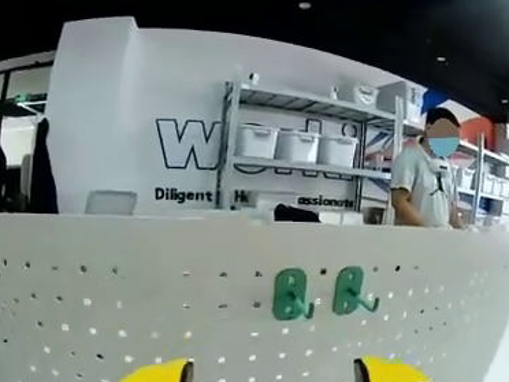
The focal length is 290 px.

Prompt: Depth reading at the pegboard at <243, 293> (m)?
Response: 0.20 m

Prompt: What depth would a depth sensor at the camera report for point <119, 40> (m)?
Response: 2.24 m

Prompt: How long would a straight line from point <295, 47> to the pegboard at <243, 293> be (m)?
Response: 3.09 m

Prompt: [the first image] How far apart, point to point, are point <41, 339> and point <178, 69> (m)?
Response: 2.77 m

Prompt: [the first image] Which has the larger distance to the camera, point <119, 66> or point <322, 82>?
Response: point <322, 82>

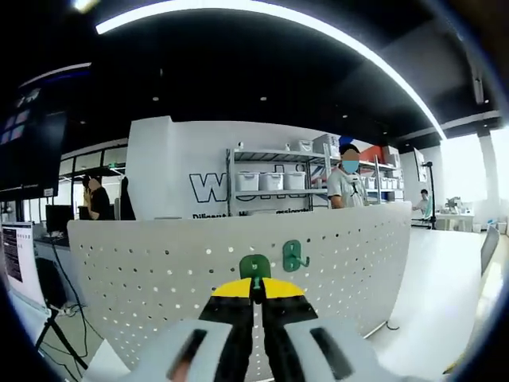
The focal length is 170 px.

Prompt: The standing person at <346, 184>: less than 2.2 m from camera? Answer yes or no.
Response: yes

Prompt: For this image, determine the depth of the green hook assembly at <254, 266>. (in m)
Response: 0.12 m

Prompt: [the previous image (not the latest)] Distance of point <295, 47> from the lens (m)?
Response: 2.80 m

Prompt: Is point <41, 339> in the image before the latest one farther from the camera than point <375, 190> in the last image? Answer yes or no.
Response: no

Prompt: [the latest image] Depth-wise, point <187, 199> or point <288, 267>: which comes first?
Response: point <288, 267>

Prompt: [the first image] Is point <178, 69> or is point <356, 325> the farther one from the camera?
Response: point <178, 69>

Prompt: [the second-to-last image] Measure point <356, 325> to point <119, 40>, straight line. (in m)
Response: 2.88 m

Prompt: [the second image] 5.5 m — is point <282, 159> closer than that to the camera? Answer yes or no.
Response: yes

